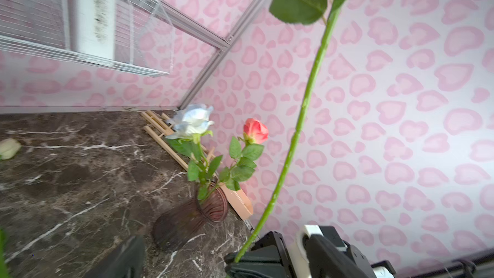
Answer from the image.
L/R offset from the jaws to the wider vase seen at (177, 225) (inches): left by 5
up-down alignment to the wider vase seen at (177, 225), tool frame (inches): down by 12
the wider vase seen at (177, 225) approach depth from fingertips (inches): 10
